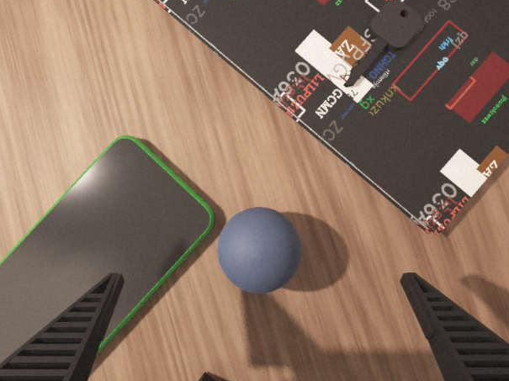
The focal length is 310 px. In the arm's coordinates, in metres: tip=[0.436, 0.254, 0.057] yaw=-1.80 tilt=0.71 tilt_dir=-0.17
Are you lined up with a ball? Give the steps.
Ball: pixel (259, 250)
Where the gripper would land if it went straight down: (262, 270)
Error right in the image ≈ -0.001 m
Error up in the image ≈ 0.009 m
Image right, in the arm's axes = (cos(yaw), sin(yaw)) = (cos(-1.80), sin(-1.80)) = (-0.227, -0.974)
Image up, in the arm's axes = (-sin(yaw), cos(yaw)) = (0.974, -0.227)
Move = error right × image right + error up × image up = -0.001 × (-0.227, -0.974) + 0.009 × (0.974, -0.227) = (0.009, -0.001) m
Goal = tip + move = (0.436, 0.254) + (0.009, -0.001) = (0.445, 0.253) m
Length of the move = √(0.009² + (-0.001)²) = 0.009 m
Lined up (within 0.02 m)? 0.009 < 0.02, so yes
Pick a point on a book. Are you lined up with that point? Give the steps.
Book: pixel (405, 97)
Where the gripper would land if it went straight down: (262, 270)
Error right in the image ≈ 0.074 m
Error up in the image ≈ 0.082 m
Image right, in the arm's axes = (cos(yaw), sin(yaw)) = (cos(-1.80), sin(-1.80)) = (-0.227, -0.974)
Image up, in the arm's axes = (-sin(yaw), cos(yaw)) = (0.974, -0.227)
Move = error right × image right + error up × image up = 0.074 × (-0.227, -0.974) + 0.082 × (0.974, -0.227) = (0.063, -0.091) m
Goal = tip + move = (0.436, 0.254) + (0.063, -0.091) = (0.499, 0.163) m
Length of the move = √(0.063² + (-0.091)²) = 0.111 m
Lined up (within 0.02 m)? 0.111 ≥ 0.02, so no
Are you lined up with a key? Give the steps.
Key: pixel (387, 34)
Where the gripper would land if it went straight down: (262, 270)
Error right in the image ≈ 0.065 m
Error up in the image ≈ 0.114 m
Image right, in the arm's axes = (cos(yaw), sin(yaw)) = (cos(-1.80), sin(-1.80)) = (-0.227, -0.974)
Image up, in the arm's axes = (-sin(yaw), cos(yaw)) = (0.974, -0.227)
Move = error right × image right + error up × image up = 0.065 × (-0.227, -0.974) + 0.114 × (0.974, -0.227) = (0.096, -0.089) m
Goal = tip + move = (0.436, 0.254) + (0.096, -0.089) = (0.532, 0.165) m
Length of the move = √(0.096² + (-0.089)²) = 0.131 m
Lined up (within 0.02 m)? 0.131 ≥ 0.02, so no
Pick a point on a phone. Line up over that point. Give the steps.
Phone: pixel (91, 242)
Where the gripper would land if it went straight down: (262, 270)
Error right in the image ≈ -0.090 m
Error up in the image ≈ 0.007 m
Image right, in the arm's axes = (cos(yaw), sin(yaw)) = (cos(-1.80), sin(-1.80)) = (-0.227, -0.974)
Image up, in the arm's axes = (-sin(yaw), cos(yaw)) = (0.974, -0.227)
Move = error right × image right + error up × image up = -0.090 × (-0.227, -0.974) + 0.007 × (0.974, -0.227) = (0.027, 0.086) m
Goal = tip + move = (0.436, 0.254) + (0.027, 0.086) = (0.463, 0.340) m
Length of the move = √(0.027² + 0.086²) = 0.090 m
Lined up already (within 0.02 m)? 0.090 ≥ 0.02, so no
